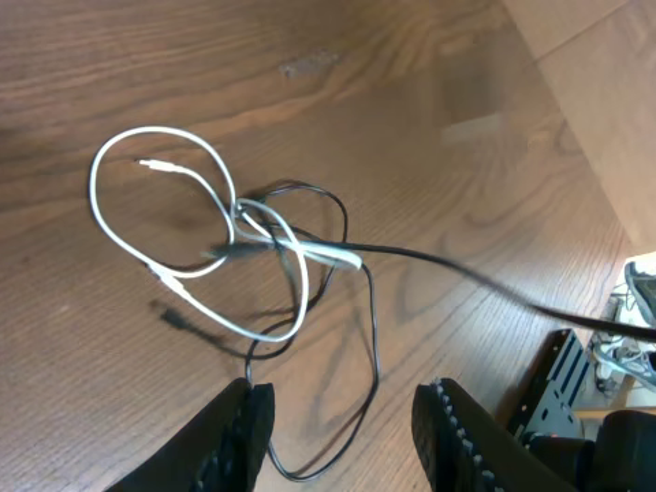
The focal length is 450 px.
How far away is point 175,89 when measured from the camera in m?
0.352

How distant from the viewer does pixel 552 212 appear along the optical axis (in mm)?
652

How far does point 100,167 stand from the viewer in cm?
30.5

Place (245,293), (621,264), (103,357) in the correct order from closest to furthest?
(103,357) → (245,293) → (621,264)

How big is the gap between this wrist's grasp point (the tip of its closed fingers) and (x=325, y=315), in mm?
282

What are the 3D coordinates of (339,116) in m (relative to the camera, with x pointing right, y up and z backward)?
(0.012, 0.130, -0.448)

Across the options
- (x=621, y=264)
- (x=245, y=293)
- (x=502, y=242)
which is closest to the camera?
(x=245, y=293)

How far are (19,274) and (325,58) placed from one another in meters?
0.338

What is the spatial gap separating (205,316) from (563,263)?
0.533m

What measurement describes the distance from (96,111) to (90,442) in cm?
21.5

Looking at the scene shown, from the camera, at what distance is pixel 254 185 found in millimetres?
371

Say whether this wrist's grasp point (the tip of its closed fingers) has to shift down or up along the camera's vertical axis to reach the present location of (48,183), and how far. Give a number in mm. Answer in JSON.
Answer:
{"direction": "up", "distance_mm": 73}

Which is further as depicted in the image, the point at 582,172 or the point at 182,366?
the point at 582,172

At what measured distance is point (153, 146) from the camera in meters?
0.330

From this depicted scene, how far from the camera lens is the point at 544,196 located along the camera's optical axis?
652 millimetres

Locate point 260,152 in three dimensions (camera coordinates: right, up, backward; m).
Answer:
(-0.057, 0.080, -0.382)

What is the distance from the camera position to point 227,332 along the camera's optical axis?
0.324 m

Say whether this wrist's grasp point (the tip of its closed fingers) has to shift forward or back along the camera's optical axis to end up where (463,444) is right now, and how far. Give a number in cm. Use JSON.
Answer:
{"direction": "back", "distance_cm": 2.3}

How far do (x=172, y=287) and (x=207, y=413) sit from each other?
250 millimetres

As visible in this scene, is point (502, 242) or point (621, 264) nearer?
point (502, 242)

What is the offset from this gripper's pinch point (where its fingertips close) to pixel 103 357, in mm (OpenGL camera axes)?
(-140, -34, -181)

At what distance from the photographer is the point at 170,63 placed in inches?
13.98

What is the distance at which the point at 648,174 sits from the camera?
0.727 metres

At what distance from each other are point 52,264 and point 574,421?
537mm

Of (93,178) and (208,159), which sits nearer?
(93,178)

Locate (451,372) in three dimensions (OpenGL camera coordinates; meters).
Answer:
(0.125, -0.128, -0.444)

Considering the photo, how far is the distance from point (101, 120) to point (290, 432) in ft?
0.857
